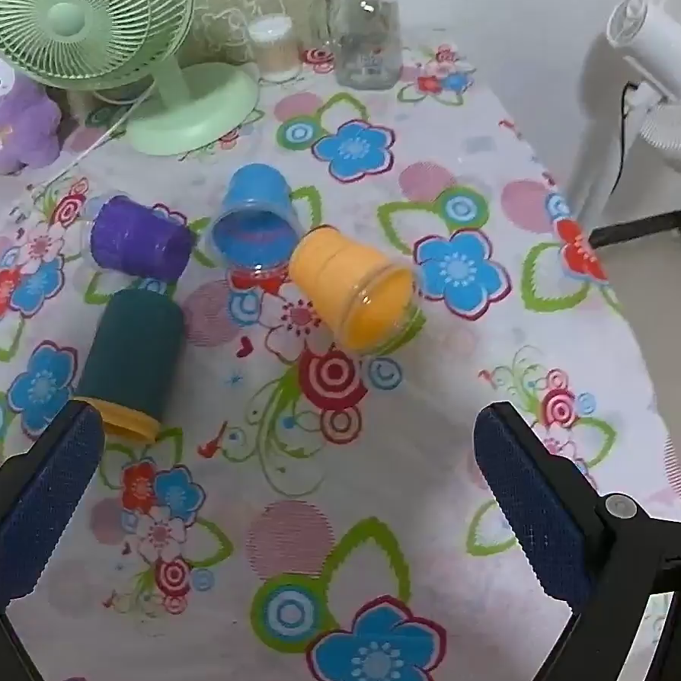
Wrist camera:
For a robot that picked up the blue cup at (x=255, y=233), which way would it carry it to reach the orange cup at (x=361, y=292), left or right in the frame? right
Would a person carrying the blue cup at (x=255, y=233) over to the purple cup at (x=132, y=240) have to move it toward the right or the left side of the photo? left
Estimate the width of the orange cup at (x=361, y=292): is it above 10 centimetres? Nope.
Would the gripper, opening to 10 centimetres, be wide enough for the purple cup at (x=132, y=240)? Yep.
